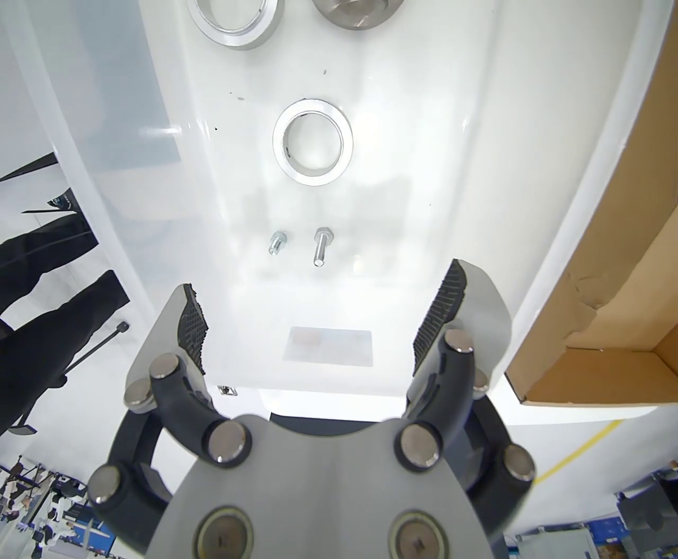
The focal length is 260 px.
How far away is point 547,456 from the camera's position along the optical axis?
183.6cm

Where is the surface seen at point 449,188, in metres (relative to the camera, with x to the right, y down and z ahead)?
(0.085, -0.056, 0.174)

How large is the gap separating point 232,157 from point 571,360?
0.351 m

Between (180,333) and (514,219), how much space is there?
0.724 ft

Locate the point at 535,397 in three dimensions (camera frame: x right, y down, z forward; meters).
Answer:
(0.173, 0.107, 0.198)

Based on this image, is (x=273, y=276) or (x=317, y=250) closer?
(x=317, y=250)

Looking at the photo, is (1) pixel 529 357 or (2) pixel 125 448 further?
(1) pixel 529 357

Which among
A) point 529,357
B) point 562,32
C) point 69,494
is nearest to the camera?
point 562,32

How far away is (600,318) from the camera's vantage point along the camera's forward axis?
0.733 feet

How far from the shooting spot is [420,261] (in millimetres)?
210

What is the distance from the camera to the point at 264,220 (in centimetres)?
20.0

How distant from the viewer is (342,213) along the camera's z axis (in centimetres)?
19.2

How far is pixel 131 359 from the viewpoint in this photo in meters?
1.530

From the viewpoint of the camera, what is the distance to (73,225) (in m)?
0.827

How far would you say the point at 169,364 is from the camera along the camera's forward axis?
0.078 meters

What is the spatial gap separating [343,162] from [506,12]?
117 millimetres

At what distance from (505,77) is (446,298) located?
0.455ft

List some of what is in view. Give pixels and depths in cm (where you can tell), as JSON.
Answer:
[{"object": "flanged metal hub", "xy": [354, 9]}, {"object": "flat pale label", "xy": [329, 348], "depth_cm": 17.8}]
